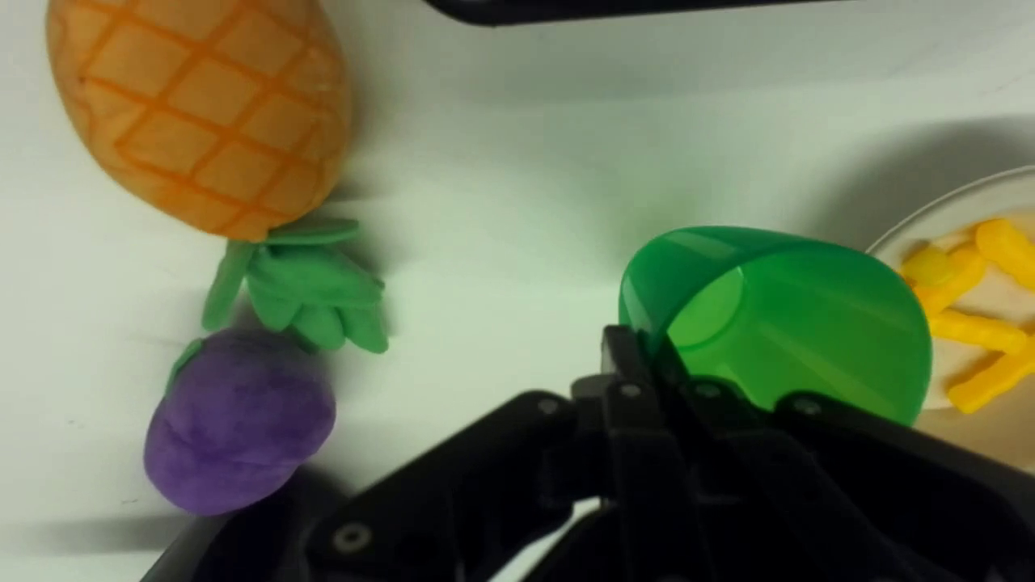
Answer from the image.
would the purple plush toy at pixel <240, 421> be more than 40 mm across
Yes.

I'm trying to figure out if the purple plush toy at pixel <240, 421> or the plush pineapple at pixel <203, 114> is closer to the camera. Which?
plush pineapple

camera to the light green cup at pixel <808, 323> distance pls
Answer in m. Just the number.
0.194

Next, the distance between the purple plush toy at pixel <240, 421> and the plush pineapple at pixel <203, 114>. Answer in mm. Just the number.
120

